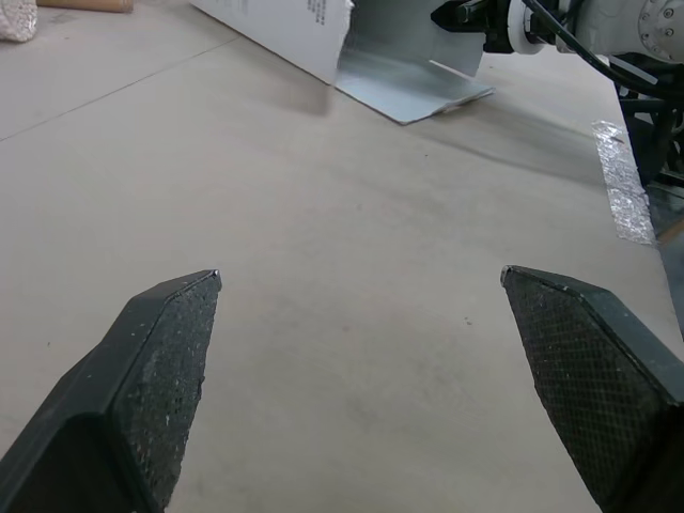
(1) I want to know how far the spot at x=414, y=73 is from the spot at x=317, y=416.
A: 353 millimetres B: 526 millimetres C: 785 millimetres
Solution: A
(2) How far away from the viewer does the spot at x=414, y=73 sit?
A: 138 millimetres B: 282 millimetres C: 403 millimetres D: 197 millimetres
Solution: C
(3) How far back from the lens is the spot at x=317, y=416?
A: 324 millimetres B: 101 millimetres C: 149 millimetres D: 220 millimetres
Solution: C
